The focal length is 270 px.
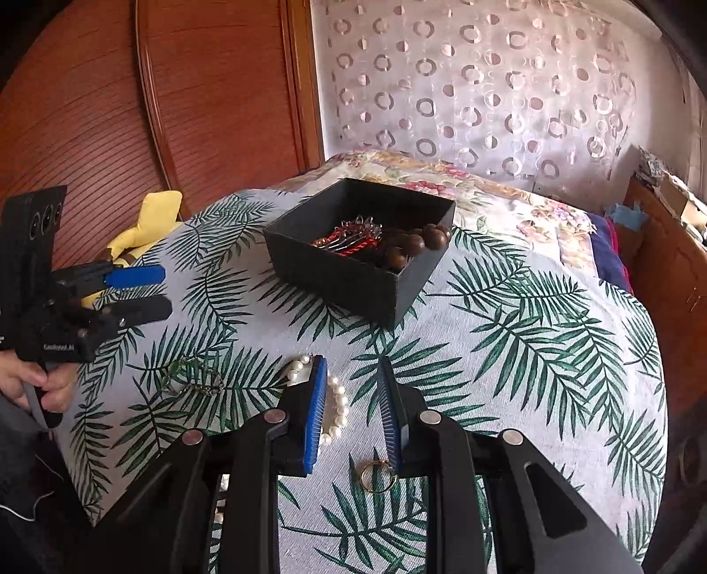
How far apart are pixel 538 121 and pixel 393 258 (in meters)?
1.943

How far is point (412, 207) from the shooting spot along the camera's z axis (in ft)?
0.845

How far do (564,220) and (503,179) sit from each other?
3.094ft

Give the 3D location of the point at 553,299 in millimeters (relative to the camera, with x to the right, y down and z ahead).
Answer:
(194, 1, 211)

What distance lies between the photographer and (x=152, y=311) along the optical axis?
14.7cm

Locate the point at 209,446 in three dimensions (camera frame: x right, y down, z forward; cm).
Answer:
(-4.0, 4.2, 6.1)

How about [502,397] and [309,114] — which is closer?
[502,397]

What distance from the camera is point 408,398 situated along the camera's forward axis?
0.297 ft

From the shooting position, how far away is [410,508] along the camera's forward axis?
0.115 meters

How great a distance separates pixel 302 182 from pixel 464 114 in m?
1.322

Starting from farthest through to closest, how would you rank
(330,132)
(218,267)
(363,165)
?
(330,132) → (363,165) → (218,267)

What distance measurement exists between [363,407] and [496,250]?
22.2 centimetres

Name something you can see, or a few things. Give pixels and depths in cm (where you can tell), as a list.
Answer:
- soft yellow plush toy (150, 220): 50.5 cm
- red beaded bracelet (354, 243)
- thin gold ring (376, 475)

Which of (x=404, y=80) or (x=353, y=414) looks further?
(x=404, y=80)

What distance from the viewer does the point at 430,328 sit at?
20.4cm

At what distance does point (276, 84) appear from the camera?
910 mm

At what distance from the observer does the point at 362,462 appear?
138mm

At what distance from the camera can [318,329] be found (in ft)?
0.697
